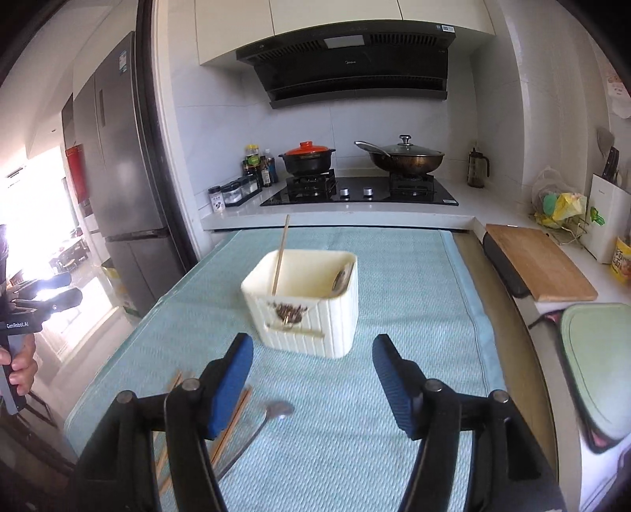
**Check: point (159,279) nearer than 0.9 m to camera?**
no

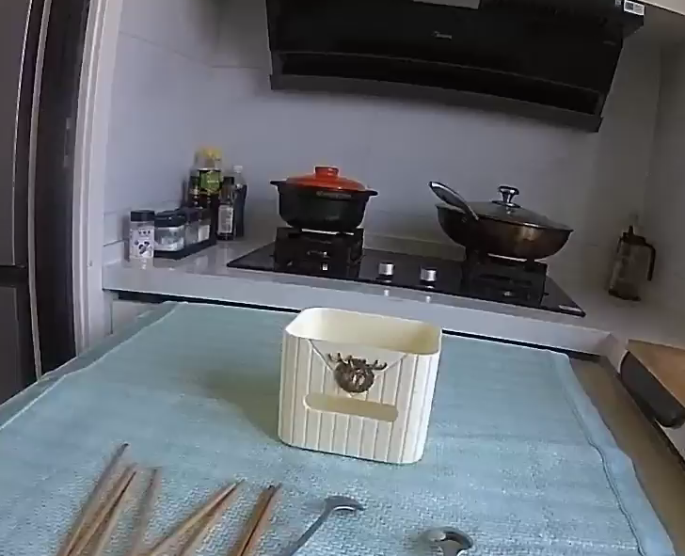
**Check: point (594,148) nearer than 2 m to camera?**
yes

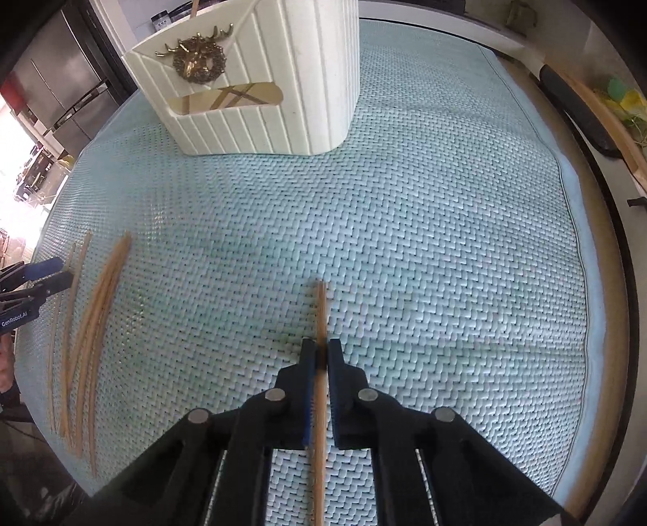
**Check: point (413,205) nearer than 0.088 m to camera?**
no

